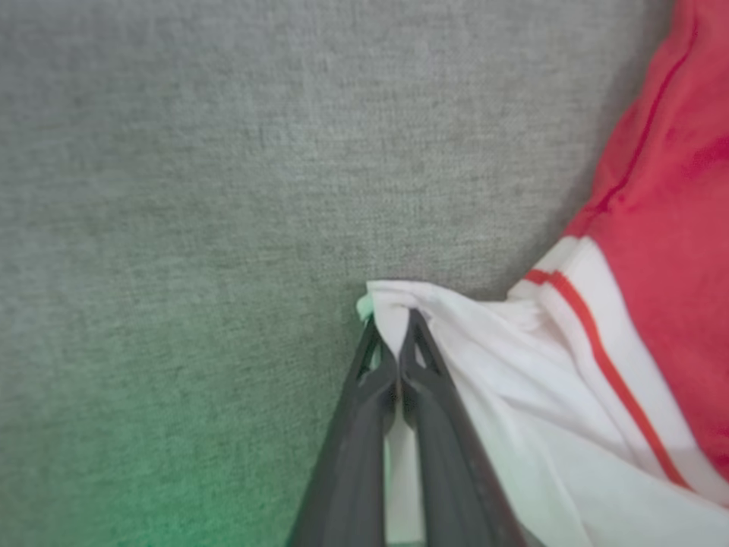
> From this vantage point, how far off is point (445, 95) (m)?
0.085 meters.
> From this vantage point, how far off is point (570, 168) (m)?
0.088 meters.
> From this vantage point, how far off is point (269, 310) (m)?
0.084 meters.
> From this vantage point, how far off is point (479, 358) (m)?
0.091 meters.
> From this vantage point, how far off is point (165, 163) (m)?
0.082 meters.
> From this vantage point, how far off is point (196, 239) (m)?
0.083 meters.
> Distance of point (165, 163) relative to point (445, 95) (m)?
0.064 meters.
